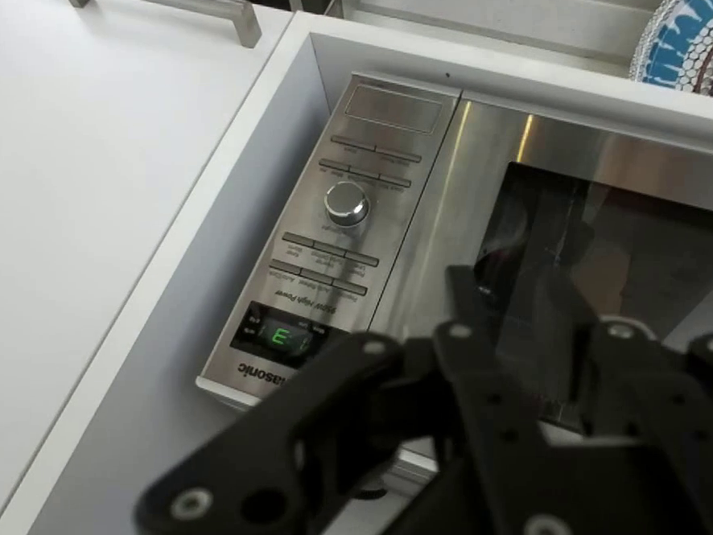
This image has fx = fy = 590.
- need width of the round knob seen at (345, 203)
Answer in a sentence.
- It measures about 1.1 inches.
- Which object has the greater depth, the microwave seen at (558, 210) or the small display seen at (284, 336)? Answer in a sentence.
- That would be the microwave.
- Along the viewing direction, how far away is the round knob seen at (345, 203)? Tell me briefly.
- 15.3 inches from the camera.
